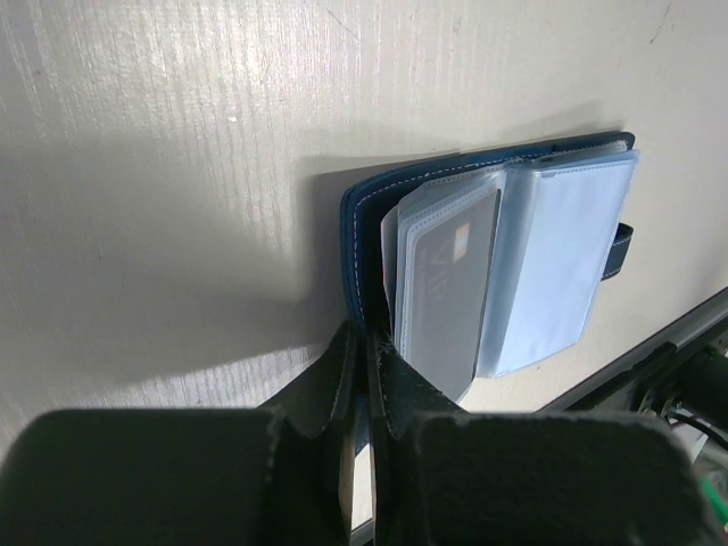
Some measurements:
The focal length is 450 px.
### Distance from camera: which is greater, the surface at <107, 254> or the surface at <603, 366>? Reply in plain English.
Of the surface at <107, 254> and the surface at <603, 366>, the one with the larger depth is the surface at <603, 366>.

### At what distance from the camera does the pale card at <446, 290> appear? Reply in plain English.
The pale card at <446, 290> sits 144 mm from the camera.

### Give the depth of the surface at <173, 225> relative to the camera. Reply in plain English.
The depth of the surface at <173, 225> is 99 mm.

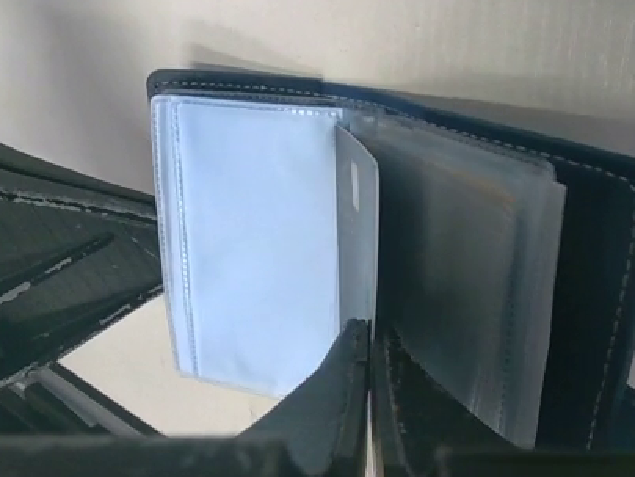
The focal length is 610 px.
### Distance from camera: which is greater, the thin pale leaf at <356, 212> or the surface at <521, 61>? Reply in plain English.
Of the thin pale leaf at <356, 212> and the surface at <521, 61>, the one with the larger depth is the thin pale leaf at <356, 212>.

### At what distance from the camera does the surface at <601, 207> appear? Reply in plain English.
The surface at <601, 207> sits 121 mm from the camera.

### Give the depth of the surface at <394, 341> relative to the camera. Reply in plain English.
The depth of the surface at <394, 341> is 124 mm.

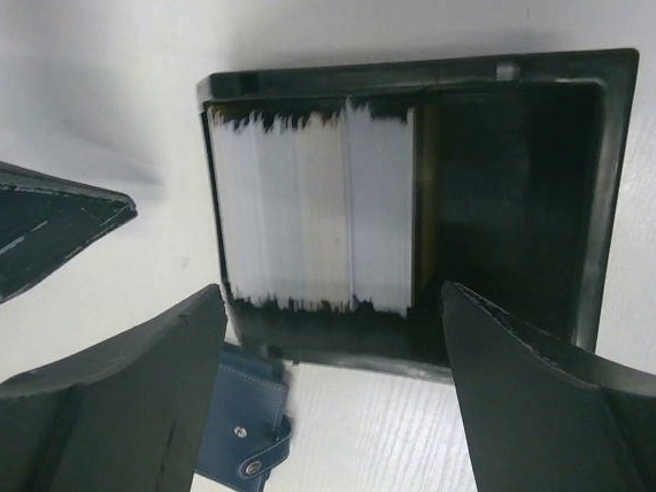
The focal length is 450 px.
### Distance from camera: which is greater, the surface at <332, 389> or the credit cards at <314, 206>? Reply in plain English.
Of the surface at <332, 389> and the credit cards at <314, 206>, the one with the larger depth is the surface at <332, 389>.

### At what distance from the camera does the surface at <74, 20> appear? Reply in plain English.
The surface at <74, 20> sits 273 mm from the camera.

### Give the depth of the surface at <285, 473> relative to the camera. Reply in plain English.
The depth of the surface at <285, 473> is 345 mm.

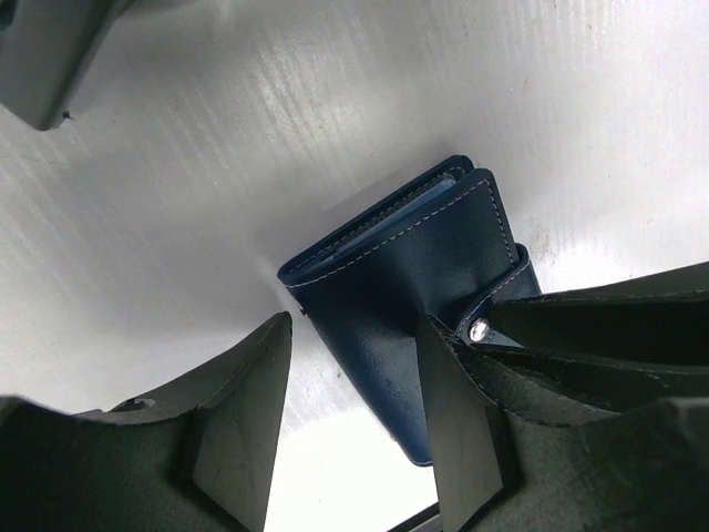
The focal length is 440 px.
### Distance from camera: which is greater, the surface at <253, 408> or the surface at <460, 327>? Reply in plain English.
Of the surface at <253, 408> and the surface at <460, 327>, the one with the larger depth is the surface at <460, 327>.

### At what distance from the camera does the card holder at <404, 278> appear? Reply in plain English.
The card holder at <404, 278> sits 147 mm from the camera.

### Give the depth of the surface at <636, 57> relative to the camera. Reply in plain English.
The depth of the surface at <636, 57> is 153 mm.

